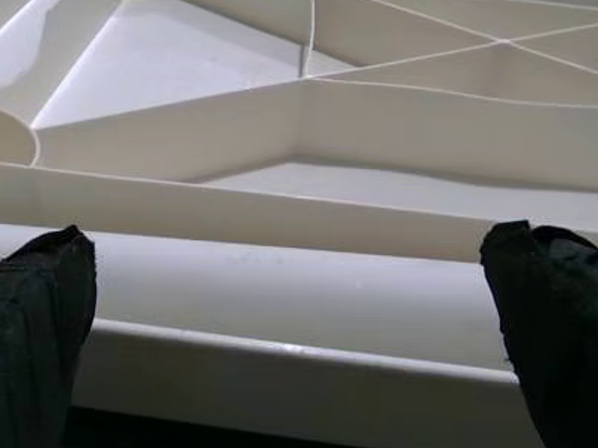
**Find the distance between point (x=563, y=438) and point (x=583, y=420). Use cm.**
0.6 centimetres

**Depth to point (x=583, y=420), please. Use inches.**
3.1 inches

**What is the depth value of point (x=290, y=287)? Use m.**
0.142 metres

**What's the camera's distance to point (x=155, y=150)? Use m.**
0.197 metres

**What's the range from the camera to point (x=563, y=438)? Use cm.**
8.3 centimetres

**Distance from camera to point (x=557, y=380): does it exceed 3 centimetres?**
Yep

